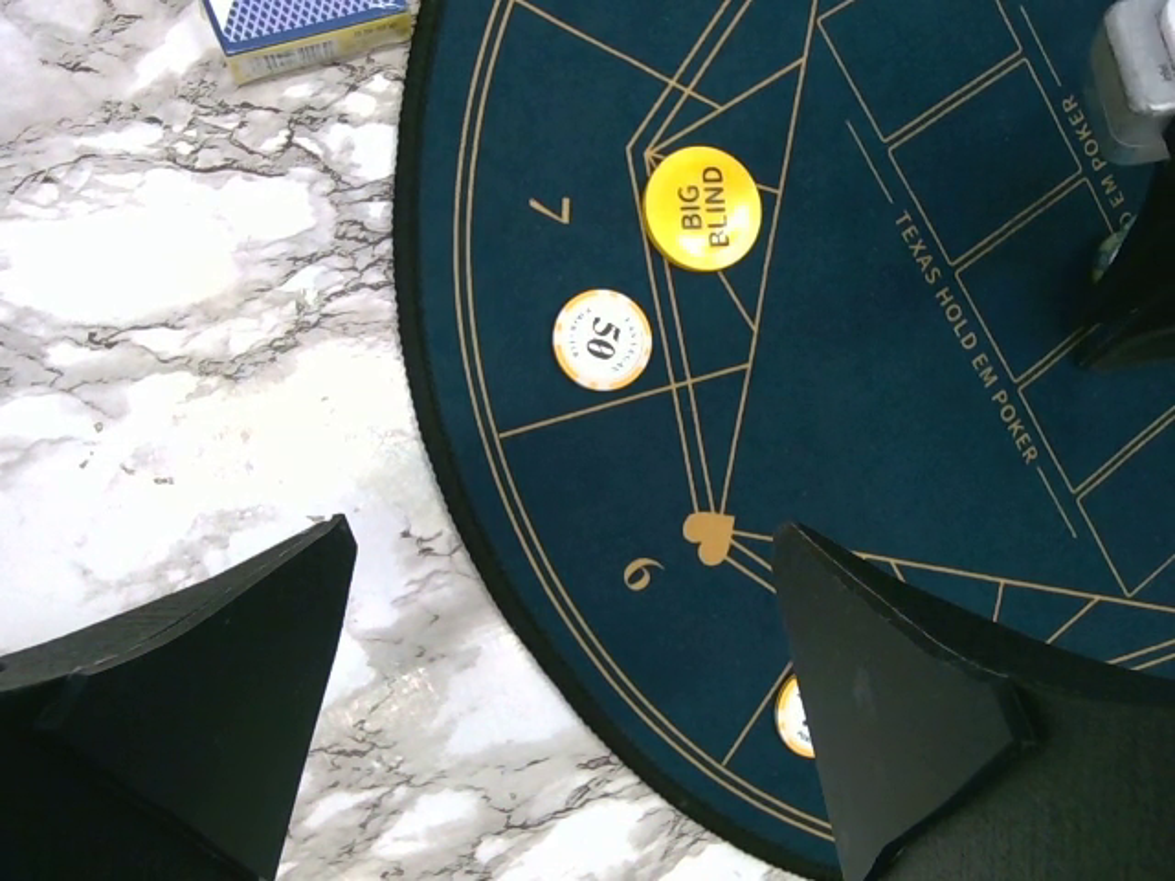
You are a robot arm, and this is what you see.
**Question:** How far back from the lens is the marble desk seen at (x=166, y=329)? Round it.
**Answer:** 0.26 meters

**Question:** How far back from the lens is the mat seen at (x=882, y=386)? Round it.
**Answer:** 0.32 meters

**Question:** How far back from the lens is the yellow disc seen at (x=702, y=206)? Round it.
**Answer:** 0.29 meters

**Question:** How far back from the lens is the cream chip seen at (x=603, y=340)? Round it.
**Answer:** 0.29 meters

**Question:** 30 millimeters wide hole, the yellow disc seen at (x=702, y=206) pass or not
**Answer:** no

